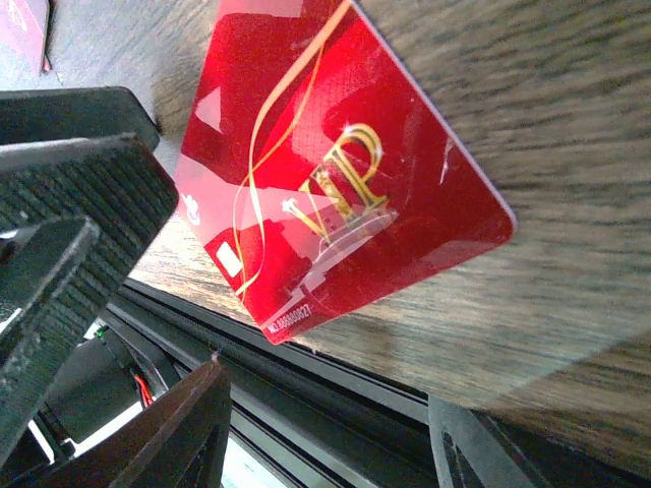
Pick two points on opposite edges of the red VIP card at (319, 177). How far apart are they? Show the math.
True size ≈ 5.5 cm
Opposite edges: (214, 31), (399, 288)
Apparent size = √((399 − 214)² + (288 − 31)²) = 317 px
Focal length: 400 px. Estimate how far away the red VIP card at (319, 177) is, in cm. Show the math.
Distance from the camera = focal length × true size ÷ apparent size = 400 × 5.5 ÷ 317 = 6.9 cm
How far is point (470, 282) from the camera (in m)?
0.056
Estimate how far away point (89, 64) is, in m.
0.116
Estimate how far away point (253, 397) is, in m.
0.158
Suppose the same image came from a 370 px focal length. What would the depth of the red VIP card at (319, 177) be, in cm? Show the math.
Distance from the camera = focal length × true size ÷ apparent size = 370 × 5.5 ÷ 317 = 6.4 cm
